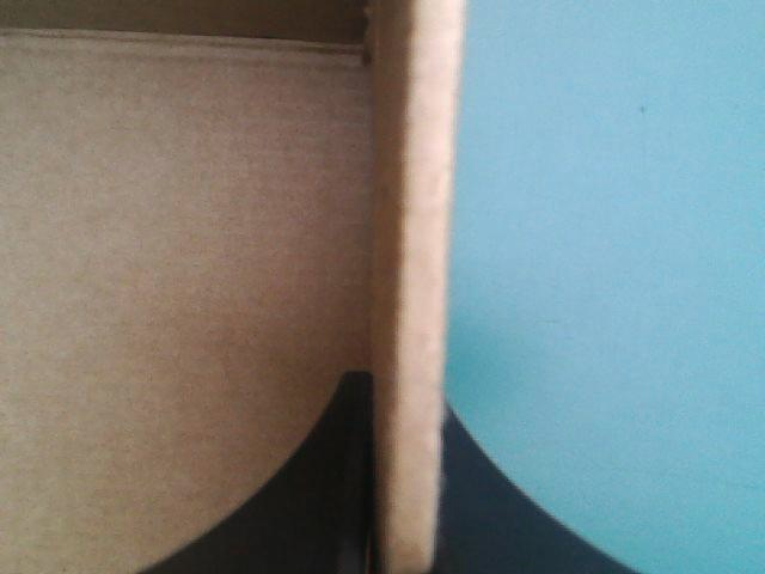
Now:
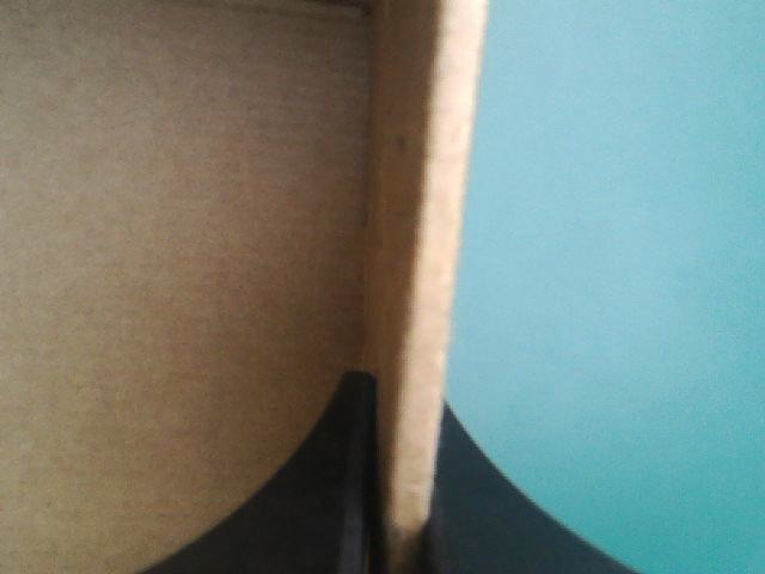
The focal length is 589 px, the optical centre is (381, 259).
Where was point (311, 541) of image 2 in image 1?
on the gripper
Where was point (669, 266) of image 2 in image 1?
out of view
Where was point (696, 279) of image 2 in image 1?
out of view
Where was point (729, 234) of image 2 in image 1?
out of view
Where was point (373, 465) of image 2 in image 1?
on the gripper
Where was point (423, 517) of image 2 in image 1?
moved
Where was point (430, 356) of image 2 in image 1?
moved
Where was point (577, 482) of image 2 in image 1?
out of view
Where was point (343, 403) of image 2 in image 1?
on the gripper
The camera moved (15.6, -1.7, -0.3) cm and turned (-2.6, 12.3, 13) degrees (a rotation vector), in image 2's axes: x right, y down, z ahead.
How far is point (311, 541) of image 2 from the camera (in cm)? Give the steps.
Match in image 1: it moves with the camera, so can't triangulate
Depth: about 6.4 cm
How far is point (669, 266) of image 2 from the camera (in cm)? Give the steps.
Match in image 1: out of view, so can't triangulate
Depth: about 26.0 cm
